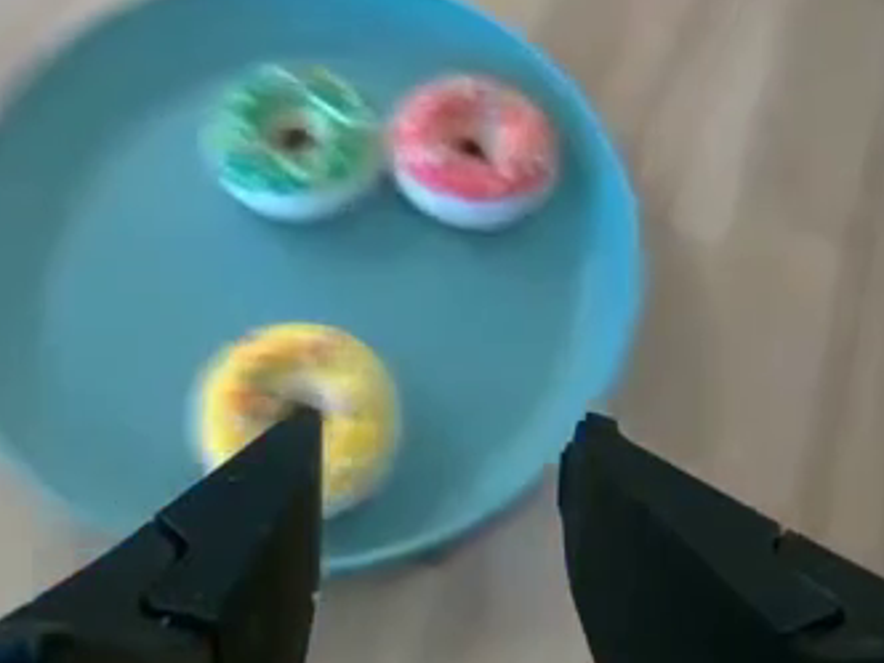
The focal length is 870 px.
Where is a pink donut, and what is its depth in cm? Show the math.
Pixel: (469, 131)
Edges: (392, 151), (555, 151)
Apparent size = 555 - 392 = 163 px
Actual size ~ 4.7 cm
Distance from the camera = focal length * actual size / apparent size = 870 * 4.7 / 163 = 25.1 cm
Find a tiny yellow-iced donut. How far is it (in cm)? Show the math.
Pixel: (294, 366)
Edges: (202, 370), (393, 446)
Apparent size = sqrt((393 - 202)**2 + (446 - 370)**2) = 206 px
Actual size ~ 5.1 cm
Distance from the camera = focal length * actual size / apparent size = 870 * 5.1 / 206 = 21.5 cm
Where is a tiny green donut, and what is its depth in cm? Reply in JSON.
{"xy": [294, 126], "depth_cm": 25.4}
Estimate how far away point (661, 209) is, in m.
0.266
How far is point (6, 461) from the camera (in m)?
0.200
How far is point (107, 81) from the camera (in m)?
0.269
